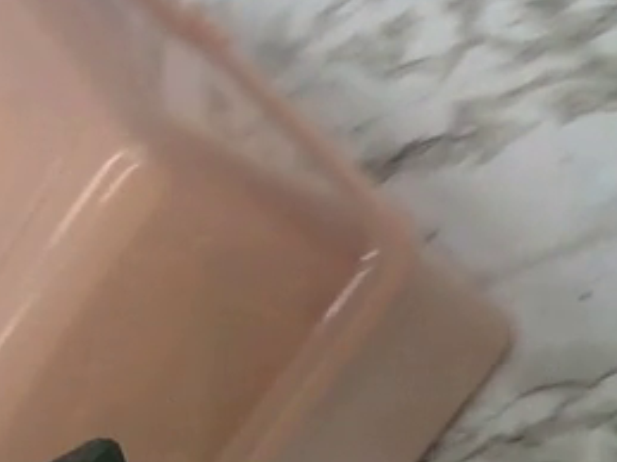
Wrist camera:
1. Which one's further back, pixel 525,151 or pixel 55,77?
pixel 525,151
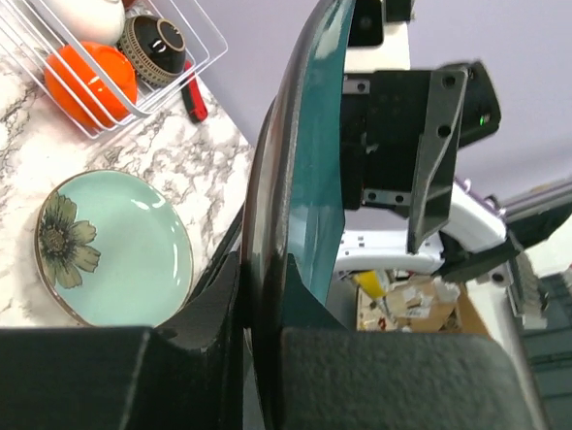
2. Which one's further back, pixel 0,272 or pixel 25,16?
pixel 25,16
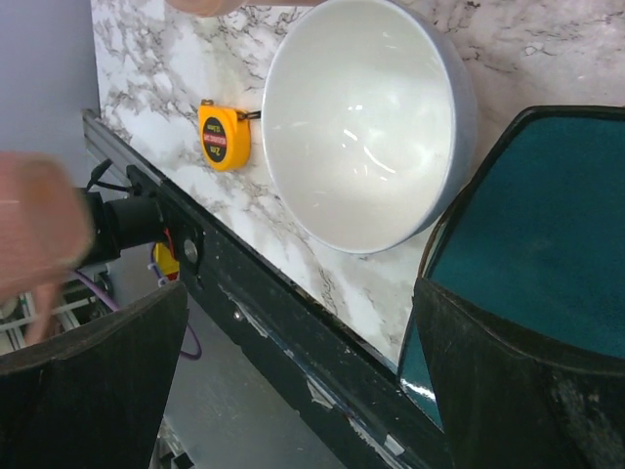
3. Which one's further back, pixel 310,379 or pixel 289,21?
pixel 310,379
